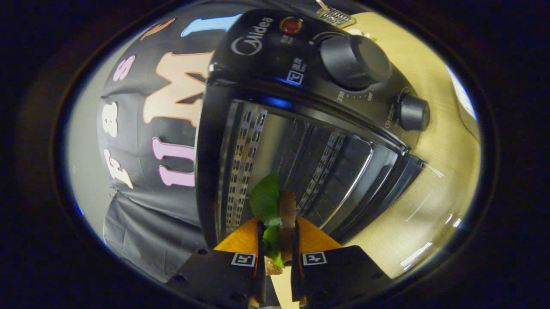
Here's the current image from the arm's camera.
Input: Between the surface at x=213, y=206 and the surface at x=300, y=159, which is further from where the shot was taken?
(A) the surface at x=213, y=206
(B) the surface at x=300, y=159
Output: (B) the surface at x=300, y=159
Input: the depth at the surface at x=319, y=198?
(A) 4.2in
(B) 17.8in
(C) 8.6in
Output: (C) 8.6in
Input: Find the distance between the surface at x=363, y=222 and the camera.
(A) 13.4in
(B) 21.4in
(C) 8.4in
(D) 5.2in
Output: (D) 5.2in
